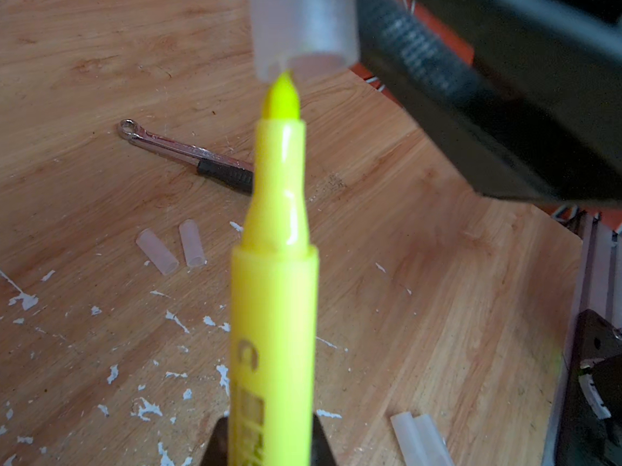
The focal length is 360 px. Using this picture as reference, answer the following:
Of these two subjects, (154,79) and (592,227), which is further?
(592,227)

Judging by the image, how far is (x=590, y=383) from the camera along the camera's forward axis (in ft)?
1.205

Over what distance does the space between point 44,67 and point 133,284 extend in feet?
0.880

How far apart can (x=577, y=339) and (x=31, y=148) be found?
0.559 metres

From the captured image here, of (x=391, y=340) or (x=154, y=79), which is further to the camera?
(x=154, y=79)

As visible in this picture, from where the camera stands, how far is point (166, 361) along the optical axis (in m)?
0.240

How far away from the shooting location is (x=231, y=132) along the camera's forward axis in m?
0.404

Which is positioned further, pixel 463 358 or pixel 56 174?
pixel 463 358

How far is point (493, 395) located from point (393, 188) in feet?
0.731

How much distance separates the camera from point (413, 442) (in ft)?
0.903

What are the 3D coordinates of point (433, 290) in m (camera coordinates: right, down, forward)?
(0.117, 0.053, 0.380)

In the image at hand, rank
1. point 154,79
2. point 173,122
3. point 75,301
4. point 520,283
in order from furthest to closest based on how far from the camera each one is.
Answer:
1. point 520,283
2. point 154,79
3. point 173,122
4. point 75,301

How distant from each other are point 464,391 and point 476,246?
176mm

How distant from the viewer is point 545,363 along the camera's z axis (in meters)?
0.382

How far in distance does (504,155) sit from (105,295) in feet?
0.852

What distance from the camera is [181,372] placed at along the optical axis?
0.787 feet

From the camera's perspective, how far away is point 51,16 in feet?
1.311

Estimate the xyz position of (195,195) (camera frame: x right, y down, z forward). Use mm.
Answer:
(-111, -34, 332)

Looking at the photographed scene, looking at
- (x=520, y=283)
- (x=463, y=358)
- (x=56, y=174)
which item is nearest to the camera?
(x=56, y=174)

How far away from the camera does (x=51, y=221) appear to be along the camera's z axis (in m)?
0.261

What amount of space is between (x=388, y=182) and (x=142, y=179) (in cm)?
28.6

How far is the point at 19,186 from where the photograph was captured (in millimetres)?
266

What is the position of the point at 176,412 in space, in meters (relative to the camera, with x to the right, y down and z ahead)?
(-0.087, 0.108, 0.226)
